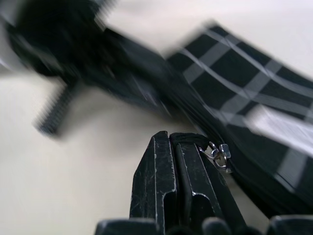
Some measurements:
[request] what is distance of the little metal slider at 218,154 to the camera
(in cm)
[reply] About 9.2 cm
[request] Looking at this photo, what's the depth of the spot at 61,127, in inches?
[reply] About 5.9 in
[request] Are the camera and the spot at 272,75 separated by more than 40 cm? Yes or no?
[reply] No
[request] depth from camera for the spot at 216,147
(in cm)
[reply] About 9.6 cm
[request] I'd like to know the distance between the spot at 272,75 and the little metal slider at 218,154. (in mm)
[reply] About 102 mm
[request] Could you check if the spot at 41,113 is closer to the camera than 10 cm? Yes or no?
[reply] No
